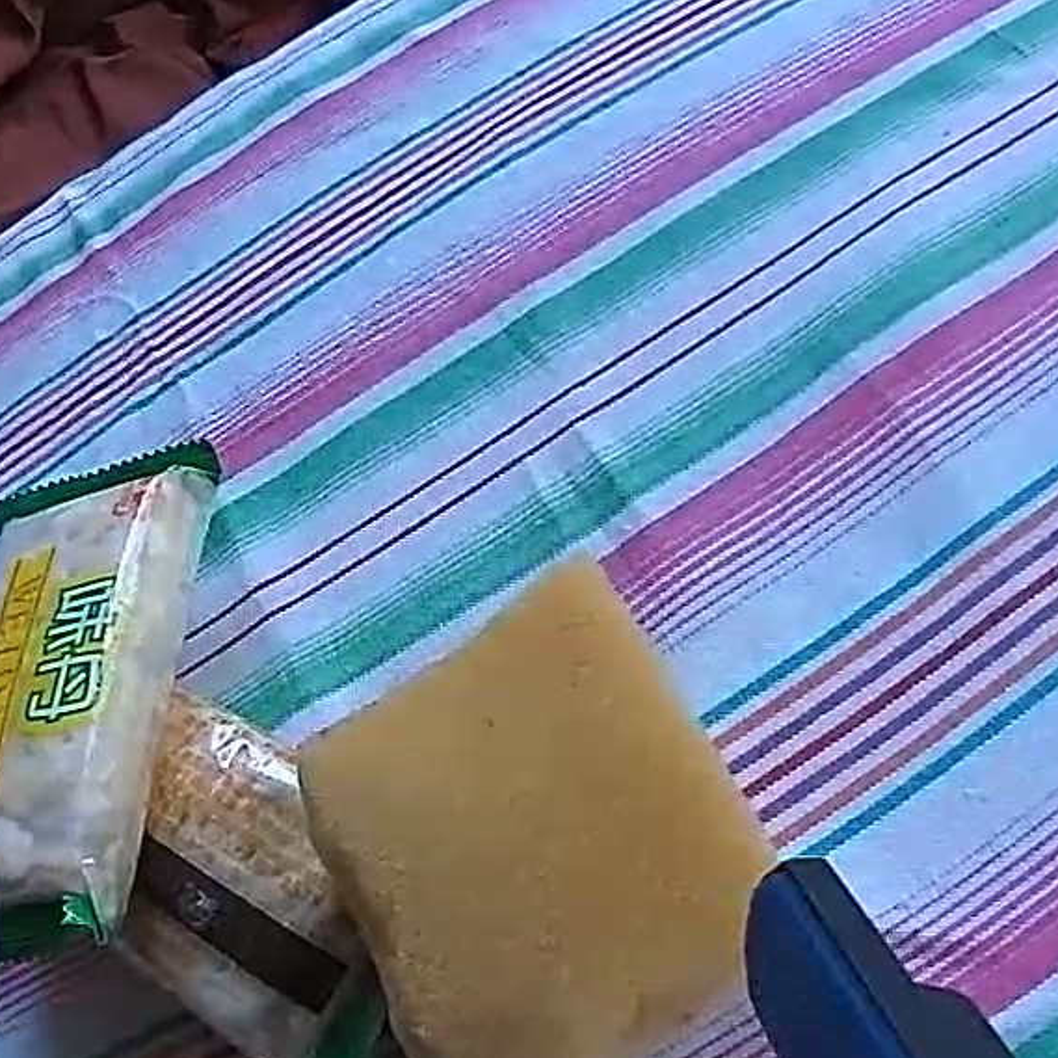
- Find which of the green-edged snack pack at pixel (34, 785) and the sponge at pixel (540, 845) lies farther from the camera.
- the green-edged snack pack
- Estimate the sponge at pixel (540, 845)'s real width, not how big it looks in the image. Roughly is fine. Say it as you would aloud.
- five centimetres
- Please determine how far apart the sponge at pixel (540, 845) and the green-edged snack pack at pixel (34, 785) are. Roughly is fine. Say it as you would aloud.
- nine centimetres
